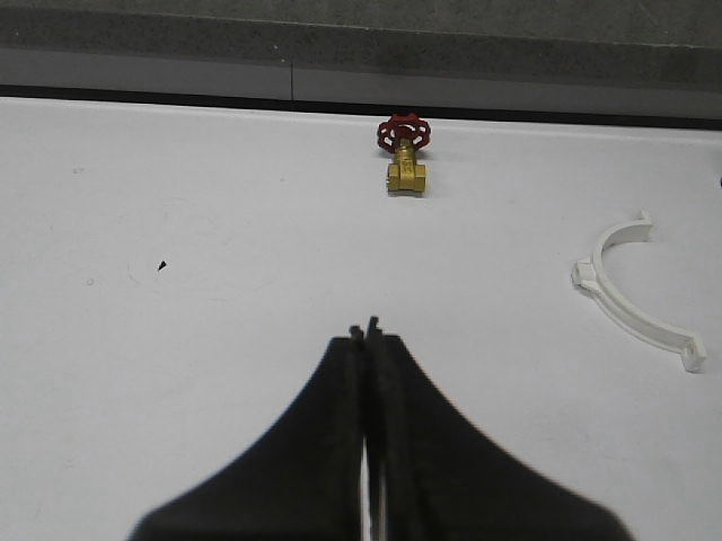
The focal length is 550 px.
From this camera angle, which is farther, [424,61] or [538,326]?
[424,61]

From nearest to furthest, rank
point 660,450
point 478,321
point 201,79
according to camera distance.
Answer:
1. point 660,450
2. point 478,321
3. point 201,79

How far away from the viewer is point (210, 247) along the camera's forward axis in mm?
449

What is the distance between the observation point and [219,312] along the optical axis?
1.324 ft

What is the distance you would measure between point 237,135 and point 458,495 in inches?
21.05

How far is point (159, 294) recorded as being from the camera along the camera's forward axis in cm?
41.2

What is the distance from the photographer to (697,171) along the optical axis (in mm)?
560

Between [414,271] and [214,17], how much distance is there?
308 millimetres

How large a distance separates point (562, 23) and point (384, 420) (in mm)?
577

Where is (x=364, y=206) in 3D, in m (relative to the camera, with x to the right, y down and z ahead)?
(0.003, -0.035, 0.496)

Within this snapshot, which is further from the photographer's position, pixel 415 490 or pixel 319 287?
pixel 319 287

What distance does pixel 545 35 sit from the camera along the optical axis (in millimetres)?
541

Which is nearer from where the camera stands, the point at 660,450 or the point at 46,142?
the point at 660,450

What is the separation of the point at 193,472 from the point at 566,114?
0.511 metres

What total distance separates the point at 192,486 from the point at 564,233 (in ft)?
1.159

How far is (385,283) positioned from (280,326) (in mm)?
89

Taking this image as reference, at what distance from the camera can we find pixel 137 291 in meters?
0.413

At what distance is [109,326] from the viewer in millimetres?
390

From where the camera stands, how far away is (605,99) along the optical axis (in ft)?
1.943

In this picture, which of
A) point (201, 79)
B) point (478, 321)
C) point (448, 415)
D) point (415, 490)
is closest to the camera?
point (415, 490)

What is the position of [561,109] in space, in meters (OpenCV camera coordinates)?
(0.216, -0.147, 0.604)

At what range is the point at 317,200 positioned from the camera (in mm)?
499

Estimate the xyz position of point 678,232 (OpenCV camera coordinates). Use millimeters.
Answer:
(280, -11, 493)
